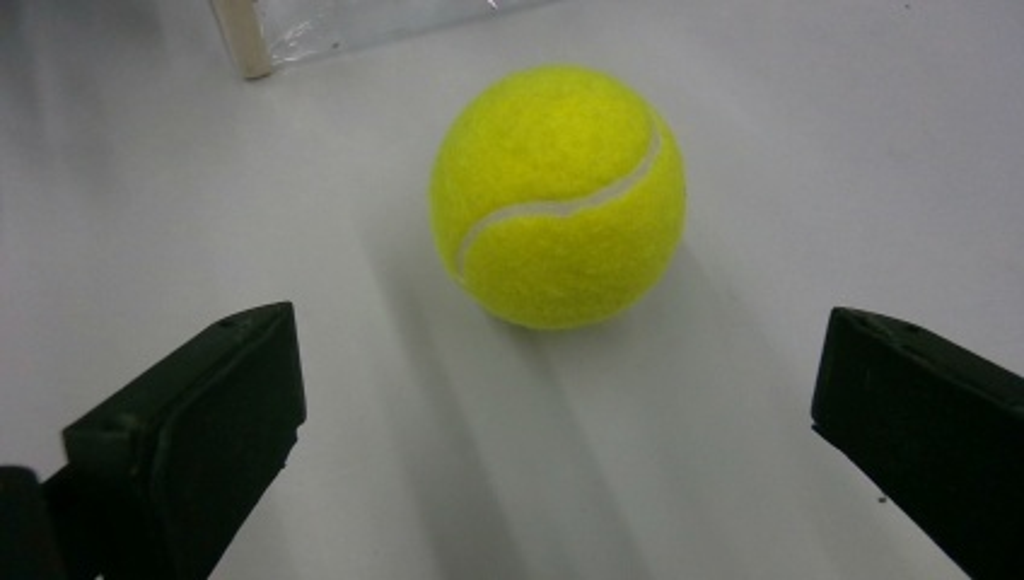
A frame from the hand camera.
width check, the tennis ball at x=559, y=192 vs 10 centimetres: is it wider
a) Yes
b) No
b
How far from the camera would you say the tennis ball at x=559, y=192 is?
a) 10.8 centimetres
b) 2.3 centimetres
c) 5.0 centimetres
a
